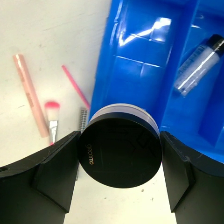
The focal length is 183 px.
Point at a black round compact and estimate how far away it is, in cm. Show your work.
Pixel: (120, 154)
Edges: (119, 103), (119, 187)
Size in pixels = 187 - 103 = 84 px
Actual size ≈ 6.4 cm
Depth = focal length × actual size / size in pixels = 183 × 6.4 / 84 = 13.9 cm
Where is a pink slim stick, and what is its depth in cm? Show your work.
Pixel: (30, 93)
Edges: (17, 54), (45, 137)
Size in pixels = √((45 - 17)² + (137 - 54)²) = 88 px
Actual size ≈ 13.2 cm
Depth = focal length × actual size / size in pixels = 183 × 13.2 / 88 = 27.4 cm
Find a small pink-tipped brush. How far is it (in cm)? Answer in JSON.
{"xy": [52, 115], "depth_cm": 29.2}
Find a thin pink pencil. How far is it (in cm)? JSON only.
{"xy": [75, 86], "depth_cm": 28.1}
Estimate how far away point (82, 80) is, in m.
0.279
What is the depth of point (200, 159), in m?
0.086
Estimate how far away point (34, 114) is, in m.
0.288
